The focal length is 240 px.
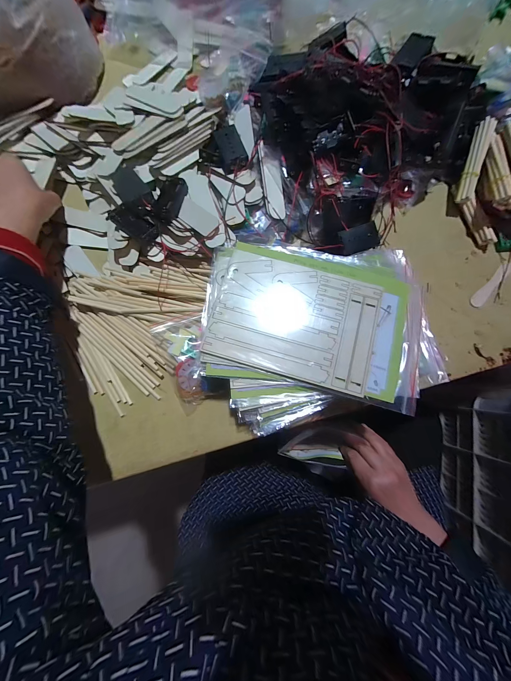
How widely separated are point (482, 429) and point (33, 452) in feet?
2.364

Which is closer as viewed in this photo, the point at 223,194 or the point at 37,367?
the point at 37,367

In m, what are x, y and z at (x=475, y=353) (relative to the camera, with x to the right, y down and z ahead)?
(0.295, 0.017, 0.323)

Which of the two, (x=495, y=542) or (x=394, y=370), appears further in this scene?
(x=495, y=542)

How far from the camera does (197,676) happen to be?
118 millimetres

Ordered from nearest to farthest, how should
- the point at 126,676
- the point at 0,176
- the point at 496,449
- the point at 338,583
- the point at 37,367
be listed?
the point at 126,676 → the point at 338,583 → the point at 37,367 → the point at 0,176 → the point at 496,449

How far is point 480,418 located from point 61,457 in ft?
2.331

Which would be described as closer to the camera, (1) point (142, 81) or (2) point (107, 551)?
(1) point (142, 81)

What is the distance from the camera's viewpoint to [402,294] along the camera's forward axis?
0.915ft

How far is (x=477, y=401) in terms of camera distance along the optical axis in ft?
1.718

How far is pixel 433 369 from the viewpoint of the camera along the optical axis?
26.9cm

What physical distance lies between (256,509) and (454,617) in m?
0.269

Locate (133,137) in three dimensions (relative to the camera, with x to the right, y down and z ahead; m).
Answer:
(-0.178, -0.297, 0.353)

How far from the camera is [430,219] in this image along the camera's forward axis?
37.1 centimetres

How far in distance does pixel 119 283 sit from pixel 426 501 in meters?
0.653

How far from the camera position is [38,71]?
367 millimetres

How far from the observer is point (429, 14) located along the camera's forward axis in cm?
37.9

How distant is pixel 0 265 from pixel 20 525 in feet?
0.792

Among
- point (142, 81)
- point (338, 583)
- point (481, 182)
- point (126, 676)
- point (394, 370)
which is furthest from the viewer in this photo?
point (142, 81)

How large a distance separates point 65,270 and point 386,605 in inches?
19.88

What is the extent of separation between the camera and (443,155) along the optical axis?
320mm

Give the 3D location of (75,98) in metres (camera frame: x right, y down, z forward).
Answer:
(-0.303, -0.407, 0.405)

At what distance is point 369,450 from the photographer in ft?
1.139
